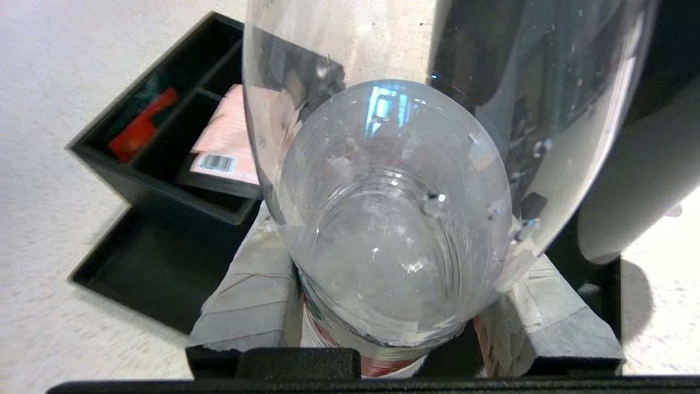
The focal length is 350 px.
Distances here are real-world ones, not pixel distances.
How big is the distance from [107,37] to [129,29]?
27 mm

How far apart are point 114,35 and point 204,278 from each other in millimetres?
370

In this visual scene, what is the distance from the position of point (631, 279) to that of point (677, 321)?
0.030 meters

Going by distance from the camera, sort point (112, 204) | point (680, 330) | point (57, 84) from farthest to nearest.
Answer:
1. point (57, 84)
2. point (112, 204)
3. point (680, 330)

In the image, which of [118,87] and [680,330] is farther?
[118,87]

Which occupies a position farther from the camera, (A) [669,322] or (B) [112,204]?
(B) [112,204]

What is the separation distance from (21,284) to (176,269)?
10.9 centimetres

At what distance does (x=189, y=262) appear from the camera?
0.243 meters

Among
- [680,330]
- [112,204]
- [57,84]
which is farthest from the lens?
[57,84]

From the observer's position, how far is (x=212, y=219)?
0.653ft

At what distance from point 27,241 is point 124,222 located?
0.075 meters

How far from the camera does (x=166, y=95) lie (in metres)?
0.262

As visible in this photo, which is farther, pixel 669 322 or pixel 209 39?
pixel 209 39

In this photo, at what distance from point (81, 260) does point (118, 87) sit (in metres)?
0.208

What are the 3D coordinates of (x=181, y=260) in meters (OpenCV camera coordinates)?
(-0.118, 0.043, 0.244)

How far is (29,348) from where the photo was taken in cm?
21.9

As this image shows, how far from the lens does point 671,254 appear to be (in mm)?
234

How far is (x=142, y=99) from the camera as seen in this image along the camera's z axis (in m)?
0.251

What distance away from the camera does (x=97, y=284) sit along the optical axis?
0.781 ft

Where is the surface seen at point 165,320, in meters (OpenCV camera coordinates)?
(-0.117, 0.077, 0.222)

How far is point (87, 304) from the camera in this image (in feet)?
0.767

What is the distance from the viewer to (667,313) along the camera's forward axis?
213mm

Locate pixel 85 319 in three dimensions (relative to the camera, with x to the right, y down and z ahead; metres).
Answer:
(-0.173, 0.078, 0.228)
